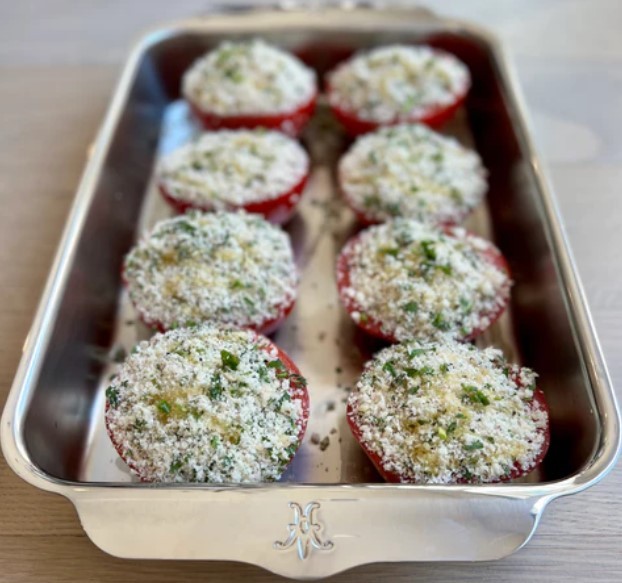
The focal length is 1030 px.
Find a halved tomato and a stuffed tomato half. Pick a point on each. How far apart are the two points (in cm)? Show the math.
Halved tomato: at (293, 393), depth: about 39.3 cm
Stuffed tomato half: at (207, 408), depth: about 37.7 cm
Offset in the image plane: about 3.2 cm
Depth offset = 39.3 - 37.7 = 1.6 cm
Distance = sqrt(offset in the image plane^2 + depth offset^2) = sqrt(3.2^2 + 1.6^2) = 3.6 cm
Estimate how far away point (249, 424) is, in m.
0.38
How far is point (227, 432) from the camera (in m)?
0.38
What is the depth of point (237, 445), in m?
0.37
